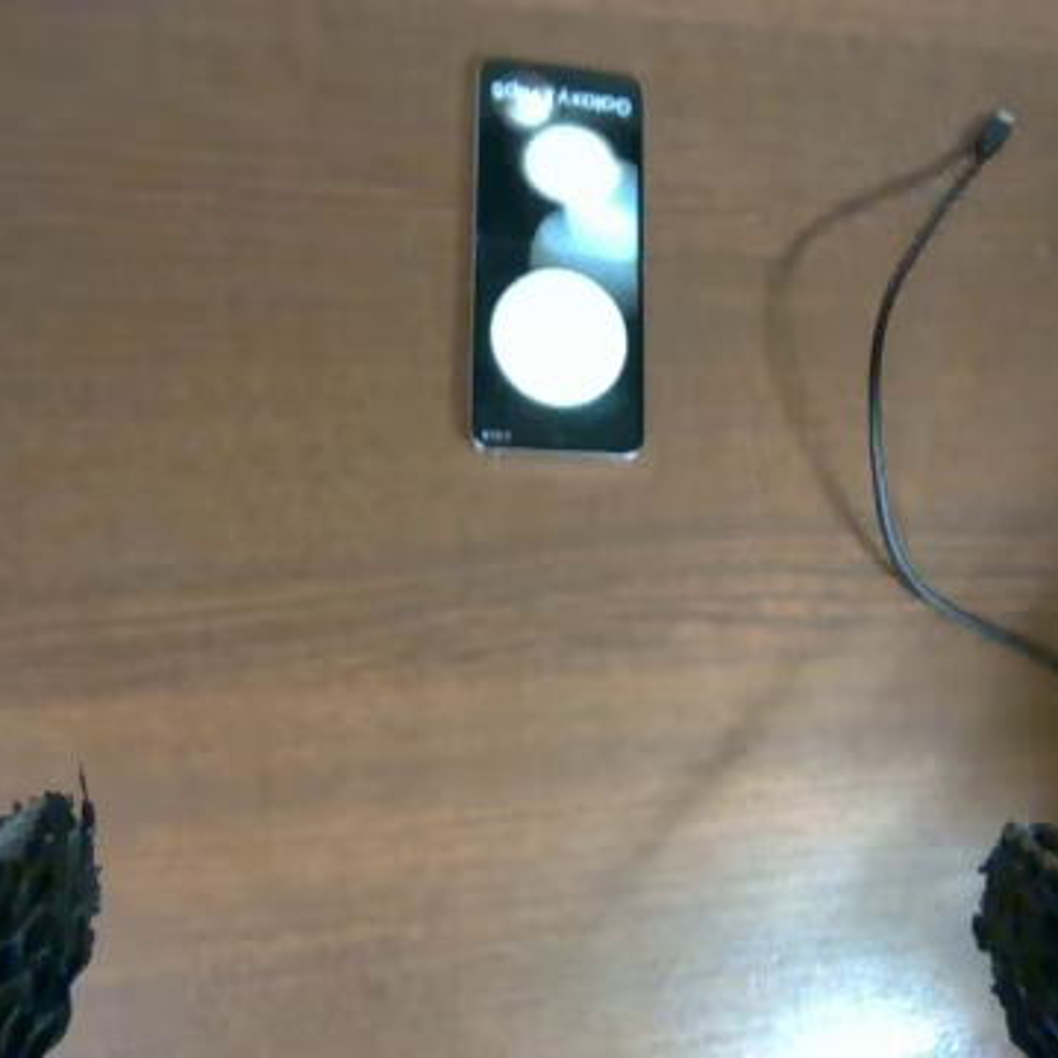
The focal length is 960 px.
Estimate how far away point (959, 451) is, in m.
0.432
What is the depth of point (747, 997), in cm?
38.3
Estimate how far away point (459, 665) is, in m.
0.373
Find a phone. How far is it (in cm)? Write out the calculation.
Location: (553, 339)
Endpoints: (556, 66), (556, 451)
Apparent size = 451 - 66 = 385 px
True size ~ 16.7 cm
Distance = focal length * true size / apparent size = 960 * 16.7 / 385 = 41.6 cm
